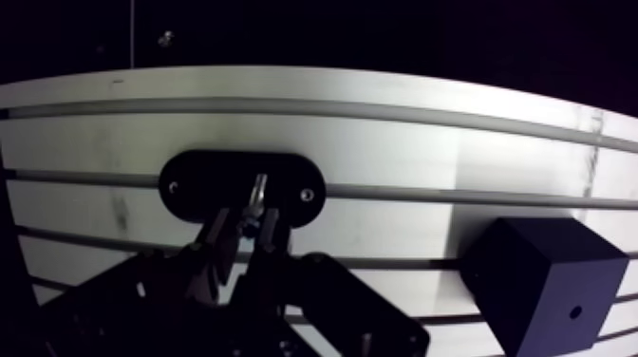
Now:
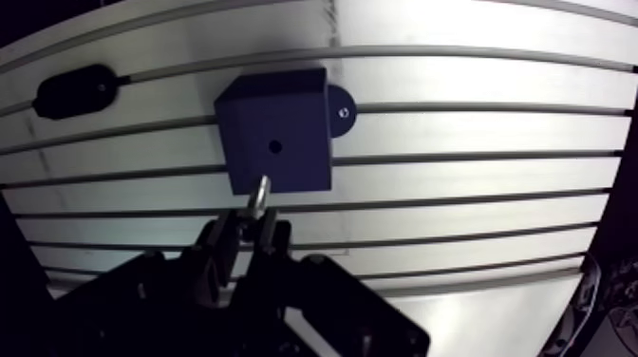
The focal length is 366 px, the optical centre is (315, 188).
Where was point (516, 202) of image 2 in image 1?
out of view
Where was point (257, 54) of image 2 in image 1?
[521, 194]
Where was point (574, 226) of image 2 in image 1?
out of view
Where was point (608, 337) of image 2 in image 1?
out of view
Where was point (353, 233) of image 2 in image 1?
out of view
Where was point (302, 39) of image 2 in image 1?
[566, 185]
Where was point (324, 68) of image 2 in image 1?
[573, 218]
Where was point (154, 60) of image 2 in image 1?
[402, 174]
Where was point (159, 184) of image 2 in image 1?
hidden
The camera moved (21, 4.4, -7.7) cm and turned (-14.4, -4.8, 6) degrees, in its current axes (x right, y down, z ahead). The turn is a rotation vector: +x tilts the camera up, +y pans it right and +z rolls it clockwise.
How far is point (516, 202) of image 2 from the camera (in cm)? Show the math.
In image 1: out of view, so can't triangulate
Estimated depth ≈ 34.7 cm
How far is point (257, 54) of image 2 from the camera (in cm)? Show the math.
In image 1: (521, 194)
Lens distortion: too large to triangulate
Estimated depth ≈ 28.5 cm
